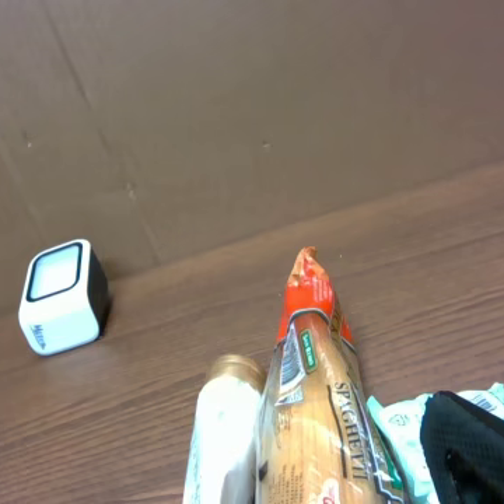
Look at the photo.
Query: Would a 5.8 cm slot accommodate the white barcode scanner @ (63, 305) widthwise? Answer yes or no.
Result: No
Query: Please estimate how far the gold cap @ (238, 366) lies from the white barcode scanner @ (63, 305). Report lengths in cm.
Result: 26.4
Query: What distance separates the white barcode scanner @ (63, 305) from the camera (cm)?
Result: 52.3
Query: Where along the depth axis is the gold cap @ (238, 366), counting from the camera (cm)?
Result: 33.7
